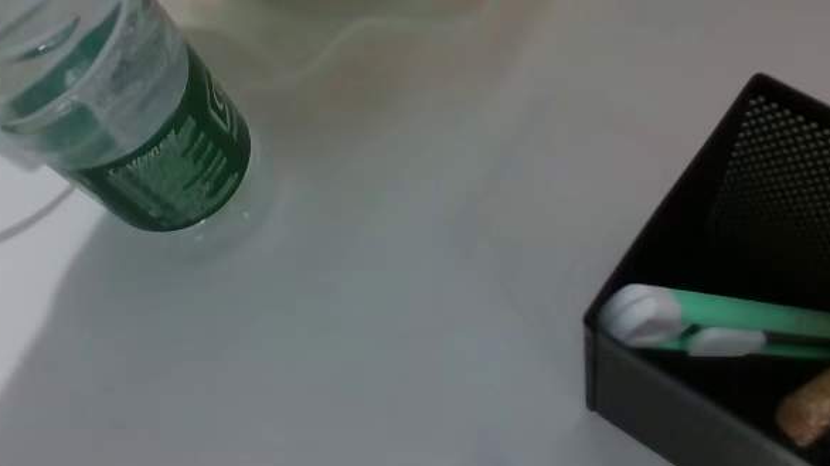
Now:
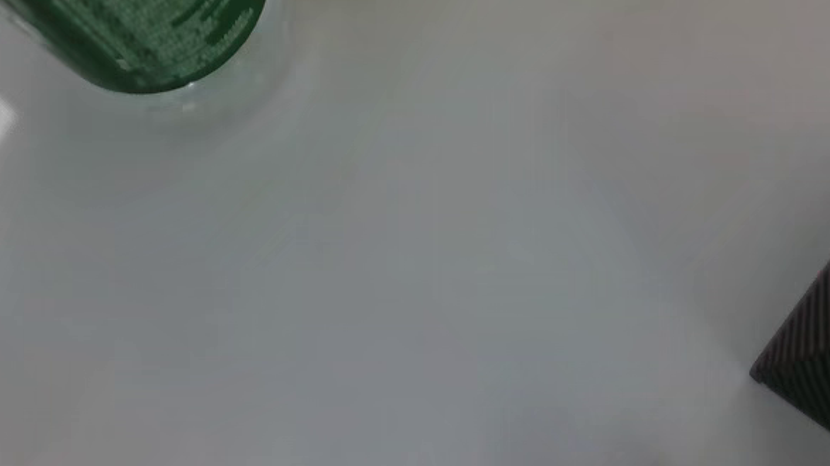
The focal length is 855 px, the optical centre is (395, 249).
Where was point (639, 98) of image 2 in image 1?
[507, 218]
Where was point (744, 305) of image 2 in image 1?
[580, 357]
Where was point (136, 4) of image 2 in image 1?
[160, 178]
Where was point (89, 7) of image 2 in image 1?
[130, 182]
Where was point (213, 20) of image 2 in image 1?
[210, 183]
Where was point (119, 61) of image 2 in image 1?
[150, 212]
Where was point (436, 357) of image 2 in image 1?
[371, 405]
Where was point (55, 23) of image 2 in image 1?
[109, 192]
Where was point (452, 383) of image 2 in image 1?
[382, 422]
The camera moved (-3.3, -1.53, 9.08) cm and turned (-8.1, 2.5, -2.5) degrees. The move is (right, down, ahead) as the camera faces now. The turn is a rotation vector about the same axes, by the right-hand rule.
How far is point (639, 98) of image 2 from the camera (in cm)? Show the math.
In image 1: (507, 218)
Lens distortion: small
Without the rotation = (507, 218) rotated by (8.1, -2.5, 2.5) degrees = (474, 100)
Shift in x = 474 - 639 = -165 px
Pixels from centre = 474 - 395 = 79 px
Depth = (focal length * move right - pixels from centre * move ahead) / shift = (855 * (-3.3) - 79 * 9.08) / (-165) = (-2821.5 - 717.32) / (-165) = -3538.82 / (-165) = 21.4 cm
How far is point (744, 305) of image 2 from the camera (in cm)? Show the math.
In image 1: (580, 357)
Lens distortion: small
Without the rotation = (580, 357) rotated by (8.1, -2.5, 2.5) degrees = (538, 242)
Shift in x = 538 - 744 = -206 px
Pixels from centre = 538 - 395 = 143 px
Depth = (focal length * move right - pixels from centre * move ahead) / shift = (855 * (-3.3) - 143 * 9.08) / (-206) = (-2821.5 - 1298.44) / (-206) = -4119.94 / (-206) = 20.0 cm
